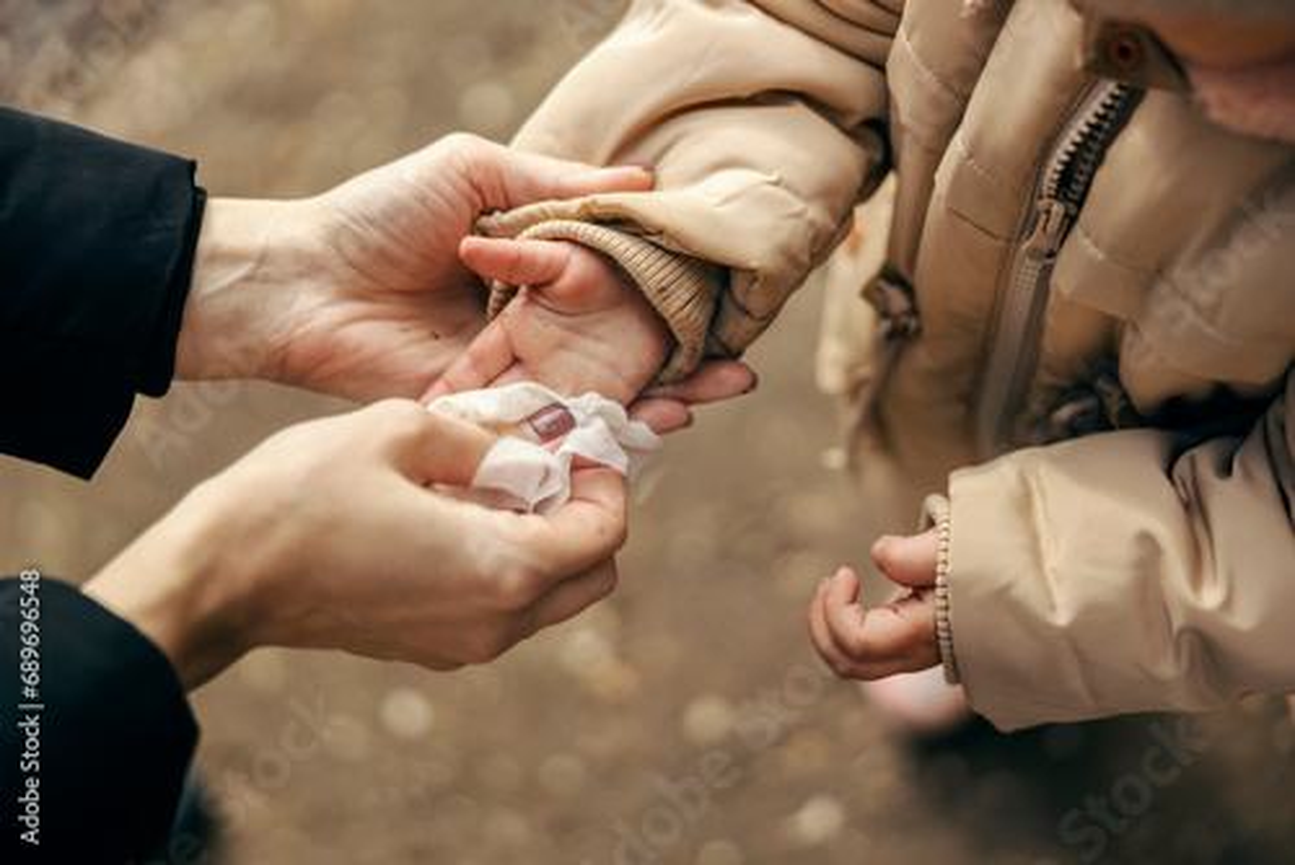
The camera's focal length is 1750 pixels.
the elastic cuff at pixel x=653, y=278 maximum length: 64mm
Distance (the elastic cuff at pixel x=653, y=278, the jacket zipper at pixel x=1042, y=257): 118mm
